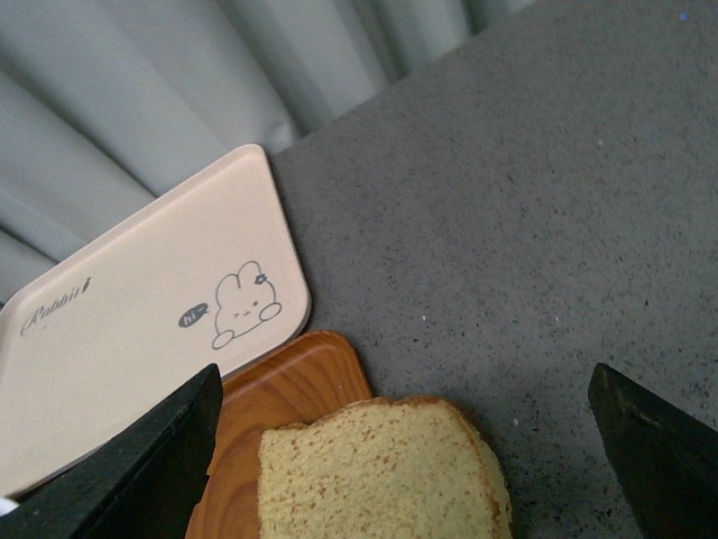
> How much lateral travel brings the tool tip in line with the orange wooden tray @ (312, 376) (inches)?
1.6 in left
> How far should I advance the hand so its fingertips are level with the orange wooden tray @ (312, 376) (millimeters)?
around 155 mm
